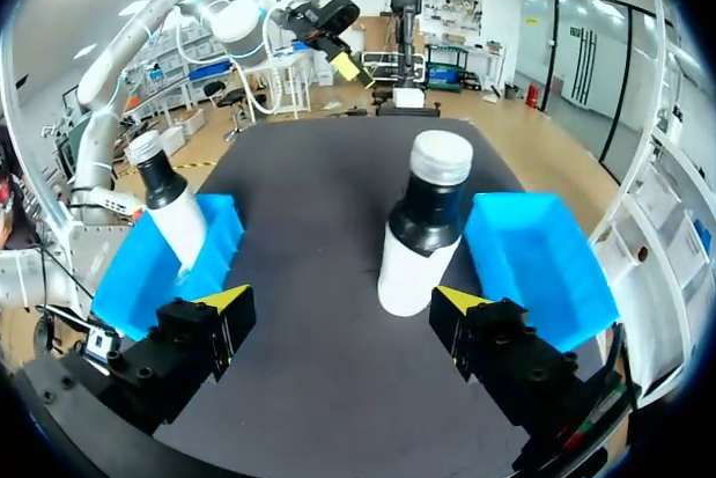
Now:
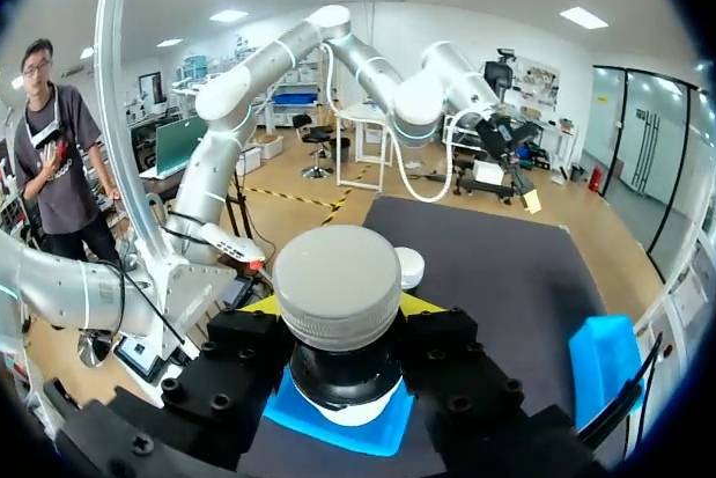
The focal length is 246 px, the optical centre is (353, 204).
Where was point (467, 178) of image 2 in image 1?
[388, 107]
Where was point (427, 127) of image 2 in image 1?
[250, 40]
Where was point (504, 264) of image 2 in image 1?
[372, 157]
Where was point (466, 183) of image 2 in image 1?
[386, 111]
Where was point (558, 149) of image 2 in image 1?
[488, 71]
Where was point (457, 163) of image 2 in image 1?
[377, 95]
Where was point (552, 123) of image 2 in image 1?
[478, 46]
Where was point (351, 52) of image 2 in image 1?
[197, 5]
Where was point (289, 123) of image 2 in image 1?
[205, 94]
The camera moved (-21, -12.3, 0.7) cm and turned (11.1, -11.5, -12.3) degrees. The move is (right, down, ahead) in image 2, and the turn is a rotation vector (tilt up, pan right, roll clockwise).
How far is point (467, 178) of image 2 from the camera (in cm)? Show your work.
Same point in image 1: (388, 107)
Lens distortion: too large to triangulate
Estimated depth ~ 234.2 cm
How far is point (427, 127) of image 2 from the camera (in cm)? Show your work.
Same point in image 1: (250, 40)
Lens distortion: too large to triangulate
Estimated depth ~ 46.1 cm
